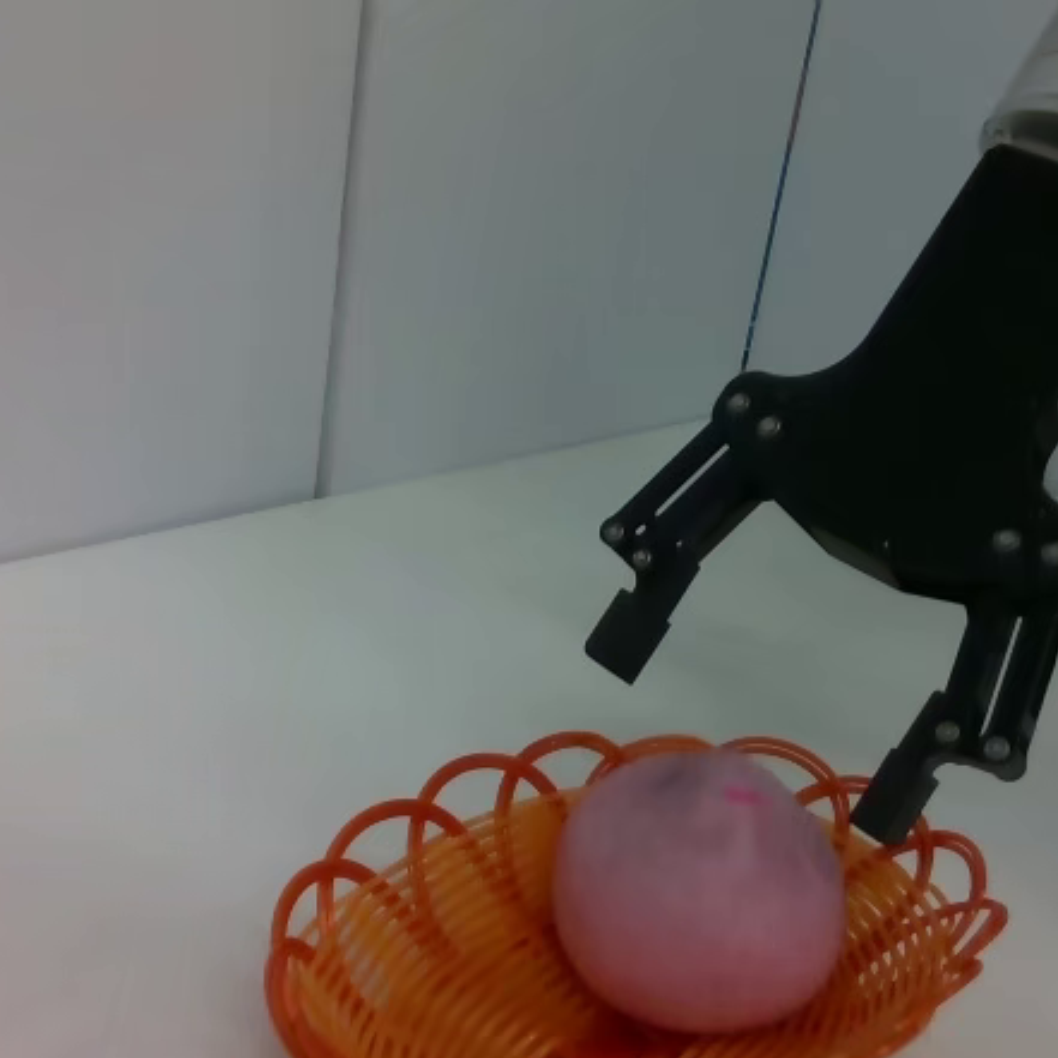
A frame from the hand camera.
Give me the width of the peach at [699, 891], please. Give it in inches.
2.5 in
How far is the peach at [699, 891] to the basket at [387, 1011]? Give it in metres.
0.068 m
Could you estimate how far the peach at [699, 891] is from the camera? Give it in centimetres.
30.1 cm
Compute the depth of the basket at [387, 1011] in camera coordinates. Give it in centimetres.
29.5 cm
